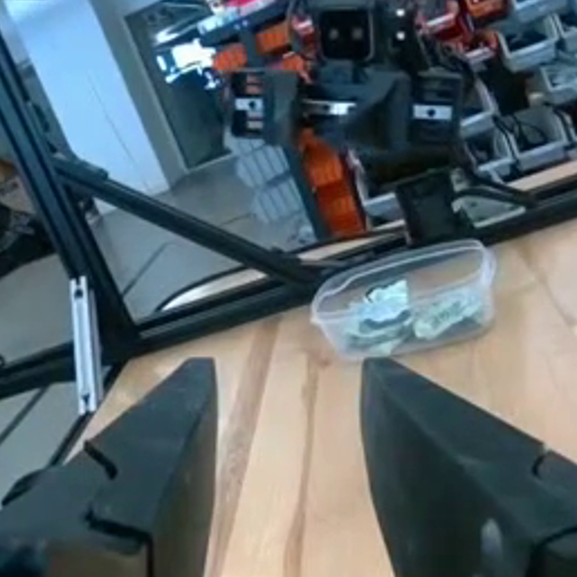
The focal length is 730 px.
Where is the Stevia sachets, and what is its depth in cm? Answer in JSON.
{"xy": [396, 313], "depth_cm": 57.1}
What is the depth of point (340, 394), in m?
0.554
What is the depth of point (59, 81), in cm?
533.6
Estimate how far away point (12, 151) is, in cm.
75.2
